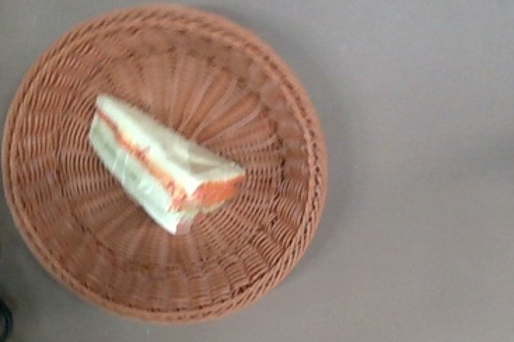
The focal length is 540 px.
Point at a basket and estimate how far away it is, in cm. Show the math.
Location: (178, 62)
Edges: (3, 163), (327, 163)
Span in the image = 327 - 3 = 324 px
Physical span ≈ 28.9 cm
Depth = focal length · physical span / span in the image = 540 · 28.9 / 324 = 48.2 cm
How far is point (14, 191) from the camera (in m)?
0.490
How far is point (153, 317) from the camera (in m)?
0.518
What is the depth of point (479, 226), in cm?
55.2
